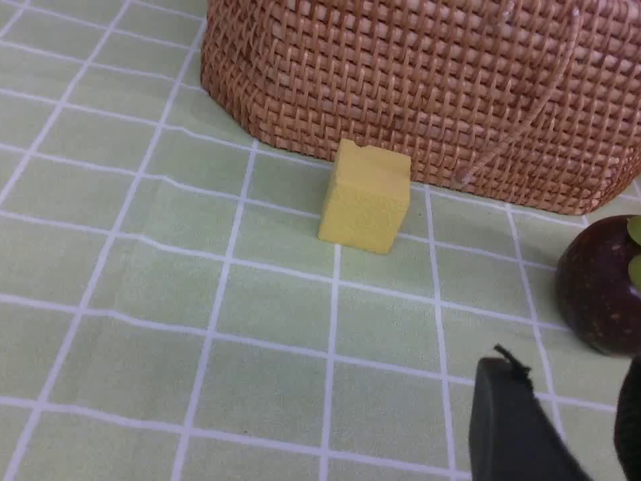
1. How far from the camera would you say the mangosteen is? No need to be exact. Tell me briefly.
From the viewpoint of this photo, the mangosteen is 24 cm away.
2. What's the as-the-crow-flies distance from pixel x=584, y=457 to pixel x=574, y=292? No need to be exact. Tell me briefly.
A string stretched from pixel x=584, y=457 to pixel x=574, y=292 would measure 7 cm.
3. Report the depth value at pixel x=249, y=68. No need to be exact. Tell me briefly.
Pixel x=249, y=68 has a depth from the camera of 30 cm.
